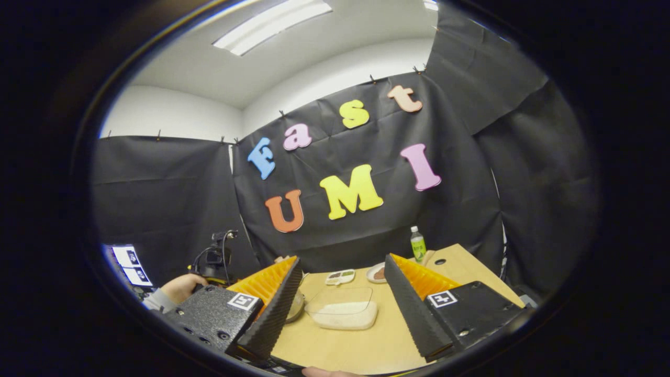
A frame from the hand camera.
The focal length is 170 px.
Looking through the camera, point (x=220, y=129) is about 1696 mm away.
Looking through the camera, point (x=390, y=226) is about 905 mm away.
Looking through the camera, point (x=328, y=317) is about 339 mm away.
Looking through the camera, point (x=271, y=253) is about 1130 mm away.
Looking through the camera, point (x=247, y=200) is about 1198 mm away.
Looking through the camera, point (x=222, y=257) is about 322 mm away.
